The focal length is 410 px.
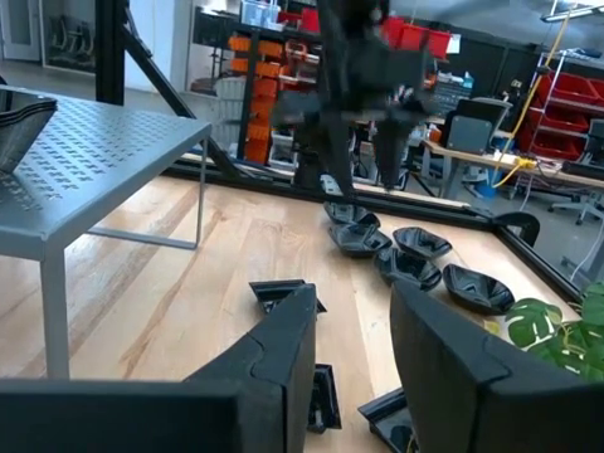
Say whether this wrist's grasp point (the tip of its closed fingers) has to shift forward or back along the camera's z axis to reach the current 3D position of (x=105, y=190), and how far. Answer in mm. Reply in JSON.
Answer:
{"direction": "forward", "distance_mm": 112}

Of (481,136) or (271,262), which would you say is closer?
(271,262)

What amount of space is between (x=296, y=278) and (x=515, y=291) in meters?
0.308

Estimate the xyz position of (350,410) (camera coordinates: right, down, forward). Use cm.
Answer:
(3.7, 14.0, 30.7)

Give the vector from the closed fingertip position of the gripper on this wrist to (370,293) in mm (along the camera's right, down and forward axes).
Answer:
(68, 60, 370)

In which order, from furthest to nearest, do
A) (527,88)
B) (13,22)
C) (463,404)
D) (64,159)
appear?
(13,22) > (527,88) > (64,159) > (463,404)

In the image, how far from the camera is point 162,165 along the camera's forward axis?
0.308 meters

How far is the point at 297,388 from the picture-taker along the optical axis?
2.72 inches

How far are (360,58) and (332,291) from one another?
251 millimetres

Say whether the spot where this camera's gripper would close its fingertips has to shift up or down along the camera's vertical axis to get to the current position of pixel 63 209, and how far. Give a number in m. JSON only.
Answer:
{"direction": "up", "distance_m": 0.027}

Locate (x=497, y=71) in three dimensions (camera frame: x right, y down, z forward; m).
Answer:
(1.765, -1.401, 3.620)

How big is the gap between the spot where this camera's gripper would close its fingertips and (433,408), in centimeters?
3.8

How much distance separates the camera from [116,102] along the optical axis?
702 mm

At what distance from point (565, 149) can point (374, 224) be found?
364.4cm

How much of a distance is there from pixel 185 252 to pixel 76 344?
188 millimetres

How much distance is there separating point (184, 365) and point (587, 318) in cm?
33.9

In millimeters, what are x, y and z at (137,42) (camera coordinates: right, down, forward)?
(-265, -298, 660)

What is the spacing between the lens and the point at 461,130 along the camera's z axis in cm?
230.2

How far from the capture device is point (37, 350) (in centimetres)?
31.1

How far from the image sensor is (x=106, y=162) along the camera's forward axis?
0.263 m

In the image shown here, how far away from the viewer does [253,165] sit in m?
0.834

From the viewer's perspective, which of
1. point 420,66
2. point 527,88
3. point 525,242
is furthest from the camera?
point 527,88

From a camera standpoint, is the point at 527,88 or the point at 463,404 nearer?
the point at 463,404

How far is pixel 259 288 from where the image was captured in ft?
1.365

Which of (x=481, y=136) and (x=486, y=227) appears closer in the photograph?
(x=486, y=227)

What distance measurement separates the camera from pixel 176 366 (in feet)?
1.048

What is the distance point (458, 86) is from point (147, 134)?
11.246 feet
